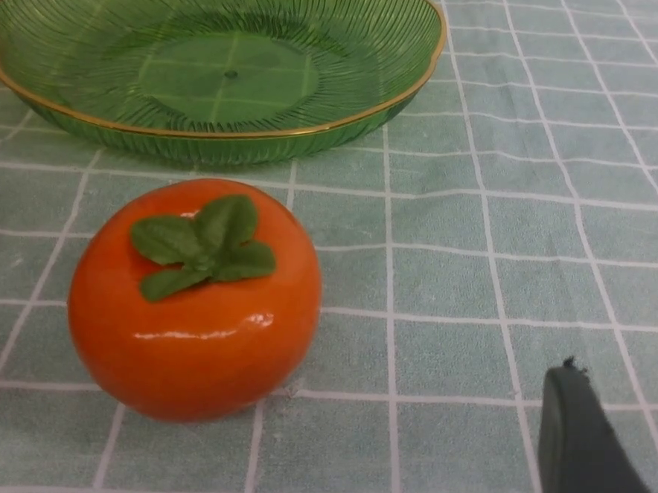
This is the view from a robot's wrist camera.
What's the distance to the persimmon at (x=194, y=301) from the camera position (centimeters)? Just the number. 20.7
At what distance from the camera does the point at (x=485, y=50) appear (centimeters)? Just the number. 43.9
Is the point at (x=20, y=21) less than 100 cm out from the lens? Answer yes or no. yes
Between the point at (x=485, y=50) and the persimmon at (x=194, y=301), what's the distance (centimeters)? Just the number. 30.9
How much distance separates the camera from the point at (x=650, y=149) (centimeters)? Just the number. 36.8
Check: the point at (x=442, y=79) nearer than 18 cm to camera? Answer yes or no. no
